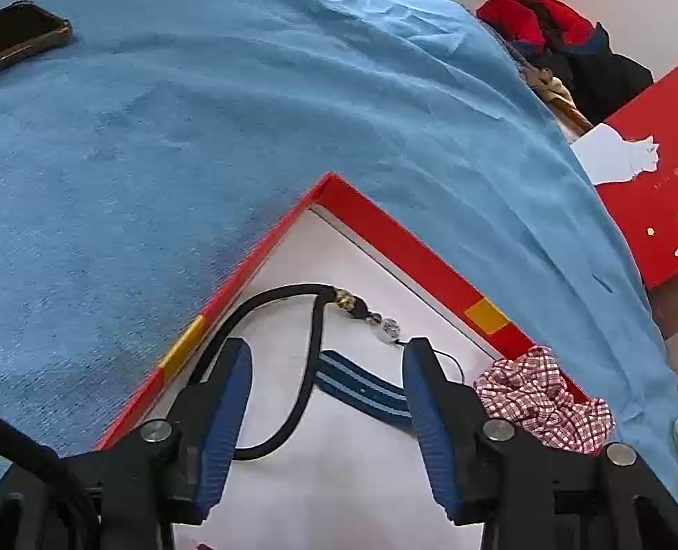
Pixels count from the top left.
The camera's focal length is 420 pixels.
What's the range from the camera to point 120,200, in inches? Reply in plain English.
From where the picture was taken, point 120,200 is about 6.7 in away.
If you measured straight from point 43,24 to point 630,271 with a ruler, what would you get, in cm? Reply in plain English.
As the crow flies, point 43,24 to point 630,271 is 64.4 cm.
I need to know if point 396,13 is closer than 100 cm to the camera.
yes
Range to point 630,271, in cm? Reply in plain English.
The camera sees point 630,271 at a depth of 45.8 cm.
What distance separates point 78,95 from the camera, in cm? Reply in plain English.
Looking through the camera, point 78,95 is about 17.7 cm away.
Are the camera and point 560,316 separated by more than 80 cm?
no
